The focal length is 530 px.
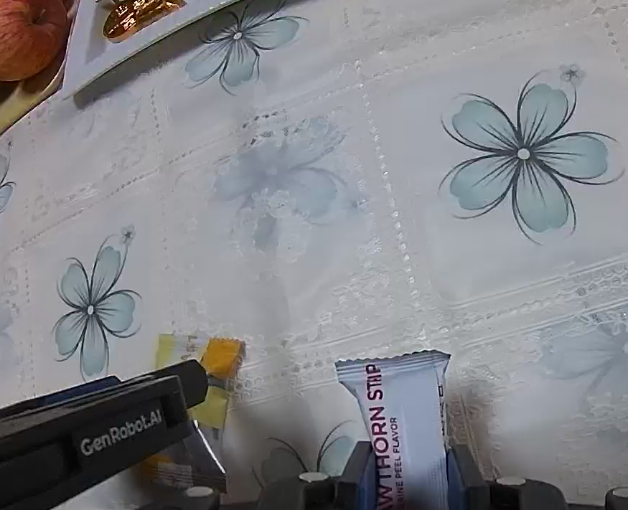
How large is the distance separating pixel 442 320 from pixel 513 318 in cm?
2.9

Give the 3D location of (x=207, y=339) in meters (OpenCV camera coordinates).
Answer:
(-0.053, 0.040, 0.256)

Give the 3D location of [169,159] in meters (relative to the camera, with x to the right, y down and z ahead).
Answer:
(-0.084, -0.055, 0.298)

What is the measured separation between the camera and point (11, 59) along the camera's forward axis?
341 millimetres

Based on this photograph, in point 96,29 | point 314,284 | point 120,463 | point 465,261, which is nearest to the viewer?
point 120,463

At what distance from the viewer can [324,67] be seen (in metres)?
0.272

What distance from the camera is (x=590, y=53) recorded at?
21.9 centimetres

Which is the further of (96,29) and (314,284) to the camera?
(96,29)

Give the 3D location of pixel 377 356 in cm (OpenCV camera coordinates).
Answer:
(2.6, 4.2, 22.1)

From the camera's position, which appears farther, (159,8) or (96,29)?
(96,29)

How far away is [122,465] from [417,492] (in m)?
0.078

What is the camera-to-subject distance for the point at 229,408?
242mm

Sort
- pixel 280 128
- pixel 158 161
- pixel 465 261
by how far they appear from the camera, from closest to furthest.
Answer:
pixel 465 261 < pixel 280 128 < pixel 158 161

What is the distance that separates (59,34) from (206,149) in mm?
203

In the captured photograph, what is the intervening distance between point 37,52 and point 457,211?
1.104ft

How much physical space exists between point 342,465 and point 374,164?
0.442 ft

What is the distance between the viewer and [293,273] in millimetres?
246

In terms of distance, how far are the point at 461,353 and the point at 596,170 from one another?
0.099m

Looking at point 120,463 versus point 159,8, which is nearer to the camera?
point 120,463

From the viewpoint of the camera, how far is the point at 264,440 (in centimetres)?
23.1

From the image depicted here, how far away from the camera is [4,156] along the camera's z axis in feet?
1.250

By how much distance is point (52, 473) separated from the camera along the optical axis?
0.105 m

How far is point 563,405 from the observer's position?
18.5cm
